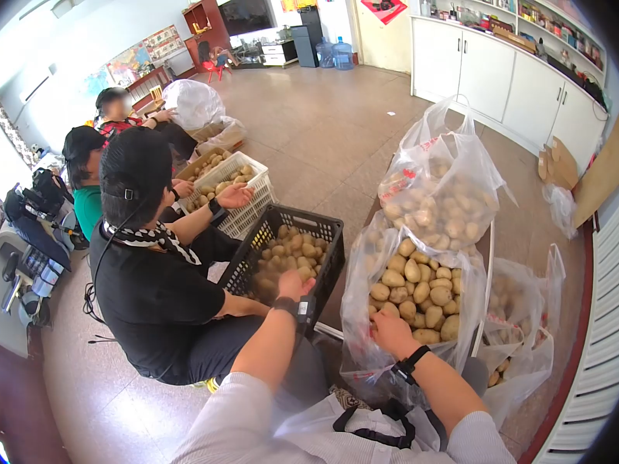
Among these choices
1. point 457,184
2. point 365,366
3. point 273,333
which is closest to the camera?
point 273,333

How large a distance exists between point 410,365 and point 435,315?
23.8 centimetres

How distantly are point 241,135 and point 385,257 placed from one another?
170.0 cm

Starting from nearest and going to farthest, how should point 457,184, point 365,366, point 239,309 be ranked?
point 365,366
point 239,309
point 457,184

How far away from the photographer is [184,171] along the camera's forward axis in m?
1.573

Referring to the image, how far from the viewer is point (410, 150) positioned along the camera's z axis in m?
0.830

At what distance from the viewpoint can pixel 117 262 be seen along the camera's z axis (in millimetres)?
388

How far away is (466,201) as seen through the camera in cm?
73.1

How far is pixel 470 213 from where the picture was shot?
737 millimetres

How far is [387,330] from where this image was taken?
1.651 feet

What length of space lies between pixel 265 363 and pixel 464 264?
59.6cm

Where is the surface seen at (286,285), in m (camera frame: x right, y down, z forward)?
(-0.058, 0.137, 0.598)

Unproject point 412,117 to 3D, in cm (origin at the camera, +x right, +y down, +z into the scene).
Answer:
(109.4, -118.9, 212.1)

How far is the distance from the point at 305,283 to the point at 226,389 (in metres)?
0.402

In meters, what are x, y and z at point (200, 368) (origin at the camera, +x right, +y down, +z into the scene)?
(-0.328, 0.424, 0.589)

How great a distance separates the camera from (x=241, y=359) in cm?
40.0

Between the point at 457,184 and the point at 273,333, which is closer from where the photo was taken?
the point at 273,333

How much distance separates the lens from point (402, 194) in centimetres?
85.5

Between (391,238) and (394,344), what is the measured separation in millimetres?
377

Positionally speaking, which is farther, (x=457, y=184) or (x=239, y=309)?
(x=457, y=184)

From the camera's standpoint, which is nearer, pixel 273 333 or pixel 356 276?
pixel 273 333

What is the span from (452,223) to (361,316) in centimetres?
44.0

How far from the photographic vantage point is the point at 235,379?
0.342 metres
